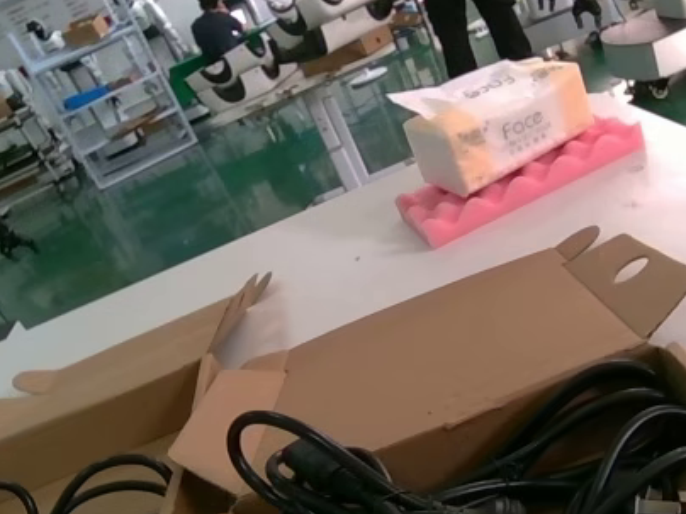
<question>Compare the surface at (622,22) with the surface at (24,153): which one is closer to the camera?</question>
<answer>the surface at (622,22)</answer>
<question>Compare the surface at (270,100) with the surface at (365,440): which one is closer to the camera?</question>
<answer>the surface at (365,440)</answer>
<question>Compare the surface at (314,248) with the surface at (314,70): which one is closer to the camera?</question>
<answer>the surface at (314,248)</answer>
<question>Is distance camera to the surface at (683,53) smaller than 1 meter? Write 1 for yes and 0 for no.</question>
<answer>0</answer>
<question>The surface at (365,440) is how far from the surface at (314,70)? (in m)</question>
<answer>1.63 meters</answer>
<question>What distance is there between the surface at (314,248) and the surface at (270,100)? (in m)</question>
<answer>1.30 meters</answer>
